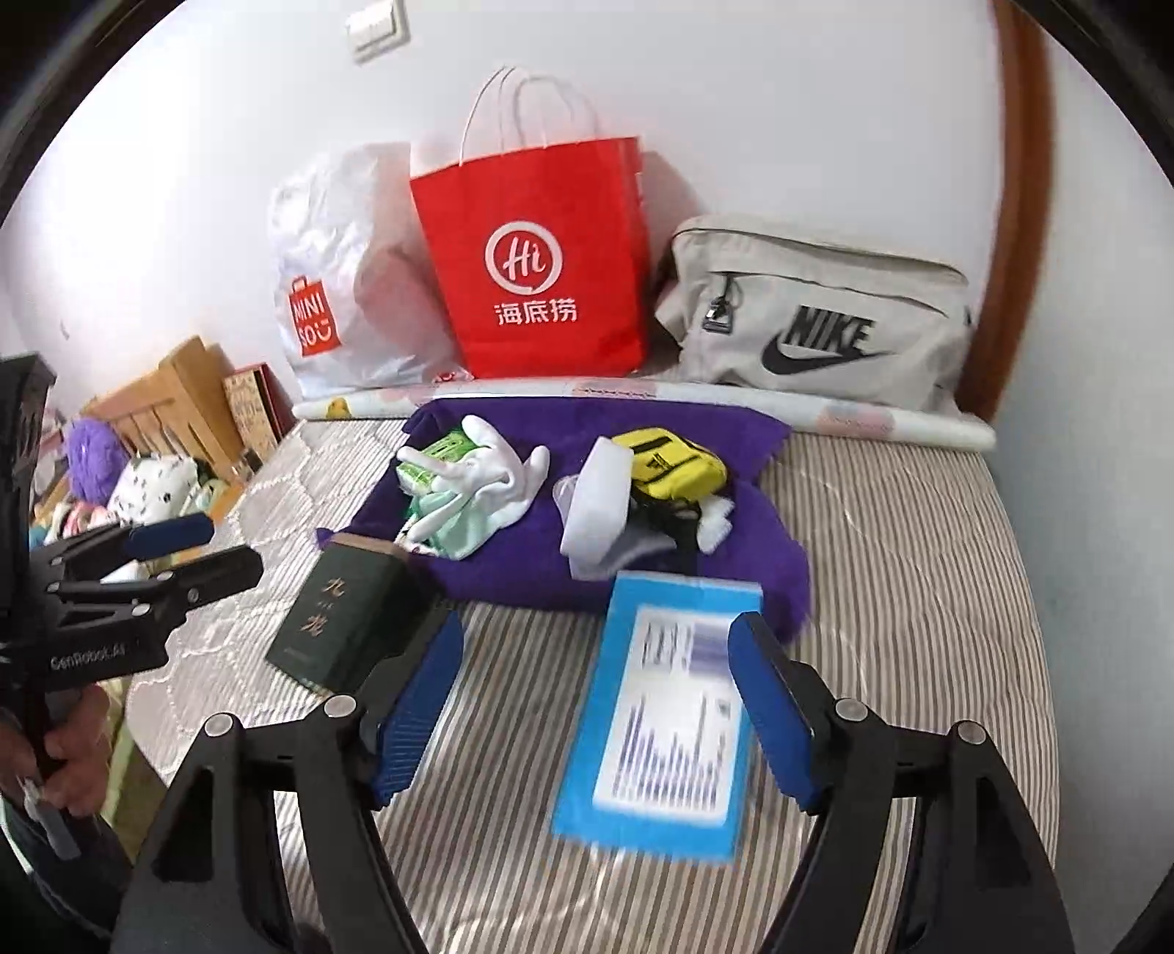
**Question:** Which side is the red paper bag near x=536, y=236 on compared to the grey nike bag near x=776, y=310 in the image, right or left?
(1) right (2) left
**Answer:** (2) left

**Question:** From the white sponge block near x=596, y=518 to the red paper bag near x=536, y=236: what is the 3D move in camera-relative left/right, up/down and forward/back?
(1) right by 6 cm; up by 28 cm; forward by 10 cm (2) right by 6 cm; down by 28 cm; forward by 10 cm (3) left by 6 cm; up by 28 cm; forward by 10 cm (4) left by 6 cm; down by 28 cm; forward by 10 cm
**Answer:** (3) left by 6 cm; up by 28 cm; forward by 10 cm

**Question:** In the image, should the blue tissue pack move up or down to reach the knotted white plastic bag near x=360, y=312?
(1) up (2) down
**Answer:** (1) up

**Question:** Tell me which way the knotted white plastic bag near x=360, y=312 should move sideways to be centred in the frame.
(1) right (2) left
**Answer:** (1) right

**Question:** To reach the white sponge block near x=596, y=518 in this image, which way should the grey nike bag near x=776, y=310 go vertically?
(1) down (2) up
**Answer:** (1) down

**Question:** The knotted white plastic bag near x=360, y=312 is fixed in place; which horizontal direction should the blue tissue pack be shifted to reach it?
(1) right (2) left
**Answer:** (2) left

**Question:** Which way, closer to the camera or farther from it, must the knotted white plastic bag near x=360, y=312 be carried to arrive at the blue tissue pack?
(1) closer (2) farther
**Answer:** (1) closer

